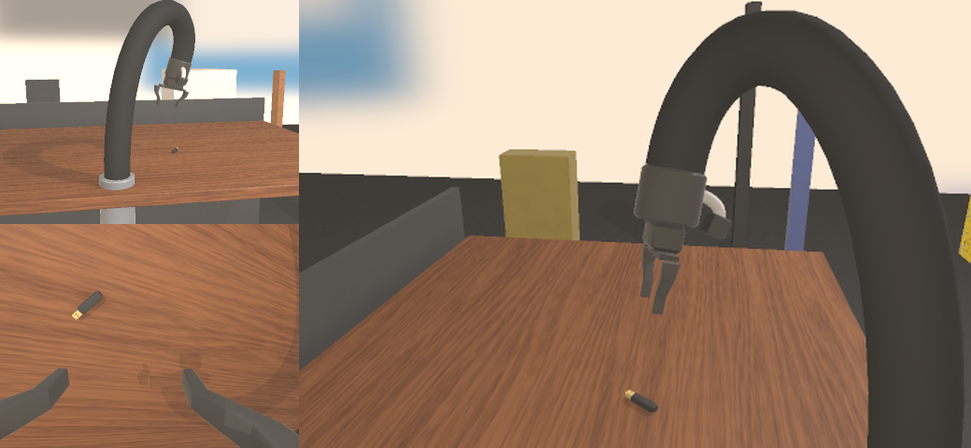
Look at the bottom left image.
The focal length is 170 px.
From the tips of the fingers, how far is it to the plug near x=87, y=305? 15.4 centimeters.
